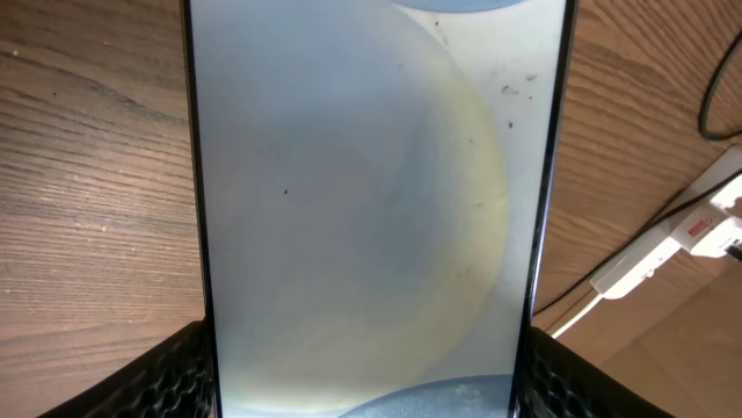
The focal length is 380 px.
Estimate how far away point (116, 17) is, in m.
0.138
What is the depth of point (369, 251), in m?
0.084
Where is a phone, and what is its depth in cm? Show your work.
Pixel: (375, 103)
Edges: (198, 209), (546, 209)
Size in pixels = 546 - 198 = 348 px
Actual size ~ 7.5 cm
Depth = focal length * actual size / size in pixels = 380 * 7.5 / 348 = 8.2 cm
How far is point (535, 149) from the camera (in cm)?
7.8
